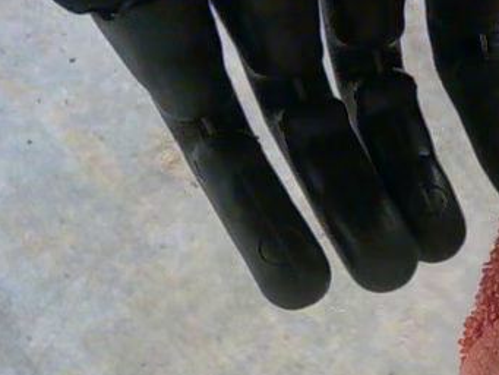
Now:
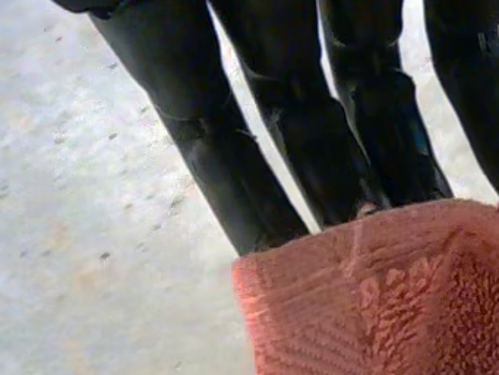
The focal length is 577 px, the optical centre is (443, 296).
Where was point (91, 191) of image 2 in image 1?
out of view
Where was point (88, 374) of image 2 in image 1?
out of view
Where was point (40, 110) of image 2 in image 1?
out of view
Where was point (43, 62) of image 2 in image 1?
out of view
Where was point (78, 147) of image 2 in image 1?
out of view
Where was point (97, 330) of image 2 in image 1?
out of view
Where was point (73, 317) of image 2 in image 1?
out of view
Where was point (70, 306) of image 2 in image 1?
out of view
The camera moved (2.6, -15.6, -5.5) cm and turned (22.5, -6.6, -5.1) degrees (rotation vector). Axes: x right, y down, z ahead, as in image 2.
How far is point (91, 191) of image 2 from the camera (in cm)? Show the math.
Same point in image 1: out of view, so can't triangulate
Depth by eye ≈ 70.2 cm
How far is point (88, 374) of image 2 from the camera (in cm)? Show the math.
Same point in image 1: out of view, so can't triangulate
Depth by eye ≈ 64.2 cm
